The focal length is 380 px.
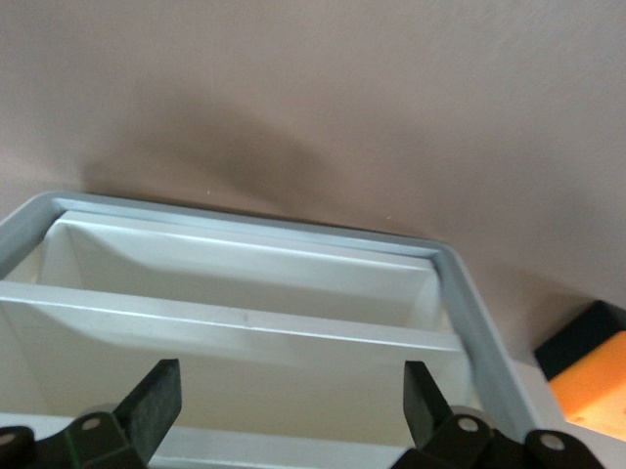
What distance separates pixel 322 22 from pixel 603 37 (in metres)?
0.145

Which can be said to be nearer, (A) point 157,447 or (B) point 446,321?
(A) point 157,447

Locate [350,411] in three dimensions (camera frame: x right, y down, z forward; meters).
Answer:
(0.022, 0.109, 0.237)

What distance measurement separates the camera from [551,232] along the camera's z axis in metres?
0.264

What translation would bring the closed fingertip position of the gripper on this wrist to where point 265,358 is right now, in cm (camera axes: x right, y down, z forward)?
(-1.7, 0.4, 4.4)

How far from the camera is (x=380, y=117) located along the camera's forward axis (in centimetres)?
22.3

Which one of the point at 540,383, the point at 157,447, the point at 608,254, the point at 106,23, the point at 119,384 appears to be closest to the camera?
the point at 157,447

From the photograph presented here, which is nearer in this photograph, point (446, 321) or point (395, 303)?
point (446, 321)

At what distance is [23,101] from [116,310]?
0.145m

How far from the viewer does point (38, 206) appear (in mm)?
235

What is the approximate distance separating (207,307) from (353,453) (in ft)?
0.330

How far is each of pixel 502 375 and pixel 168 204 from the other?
0.229m

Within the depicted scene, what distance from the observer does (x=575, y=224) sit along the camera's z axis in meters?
0.259

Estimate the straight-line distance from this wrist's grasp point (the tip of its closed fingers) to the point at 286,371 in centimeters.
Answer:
5.3

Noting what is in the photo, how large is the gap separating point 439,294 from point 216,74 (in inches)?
7.61

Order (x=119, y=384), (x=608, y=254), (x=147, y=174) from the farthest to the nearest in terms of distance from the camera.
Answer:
(x=608, y=254), (x=147, y=174), (x=119, y=384)

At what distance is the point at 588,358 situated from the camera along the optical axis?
0.290 m

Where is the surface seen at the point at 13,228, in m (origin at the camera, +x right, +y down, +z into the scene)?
(-0.174, -0.006, 0.216)

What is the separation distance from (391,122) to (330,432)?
20.3cm

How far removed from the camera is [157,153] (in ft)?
0.794

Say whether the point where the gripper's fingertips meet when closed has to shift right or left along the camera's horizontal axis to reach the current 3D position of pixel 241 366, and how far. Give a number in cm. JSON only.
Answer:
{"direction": "left", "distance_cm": 3.2}

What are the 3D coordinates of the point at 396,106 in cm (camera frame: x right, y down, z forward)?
(4.7, -7.7, 21.8)

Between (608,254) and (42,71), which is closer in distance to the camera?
(42,71)

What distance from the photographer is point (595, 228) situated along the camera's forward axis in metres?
0.260

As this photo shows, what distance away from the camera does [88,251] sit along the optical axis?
254mm

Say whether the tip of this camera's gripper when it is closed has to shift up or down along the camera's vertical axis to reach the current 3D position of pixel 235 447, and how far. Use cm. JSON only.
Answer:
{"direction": "down", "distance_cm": 1.8}

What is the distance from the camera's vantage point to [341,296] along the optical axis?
27.6 cm
